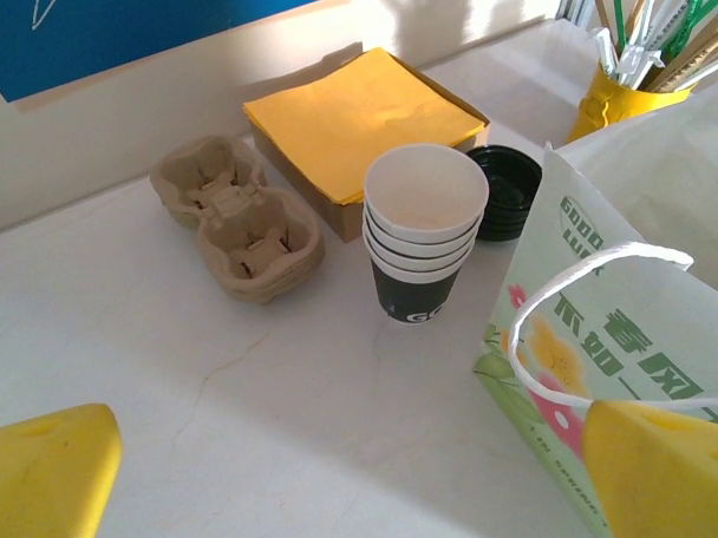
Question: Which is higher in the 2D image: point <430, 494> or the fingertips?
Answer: the fingertips

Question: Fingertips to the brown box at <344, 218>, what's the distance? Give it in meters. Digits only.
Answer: 0.382

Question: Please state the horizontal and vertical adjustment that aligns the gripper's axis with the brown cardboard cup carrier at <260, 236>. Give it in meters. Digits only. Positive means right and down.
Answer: (-0.086, 0.117)

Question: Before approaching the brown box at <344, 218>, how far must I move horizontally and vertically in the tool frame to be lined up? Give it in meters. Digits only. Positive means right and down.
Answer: (-0.001, 0.099)

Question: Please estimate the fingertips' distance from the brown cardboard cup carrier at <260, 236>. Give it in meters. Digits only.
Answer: 0.393

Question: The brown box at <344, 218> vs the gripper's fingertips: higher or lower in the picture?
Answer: higher

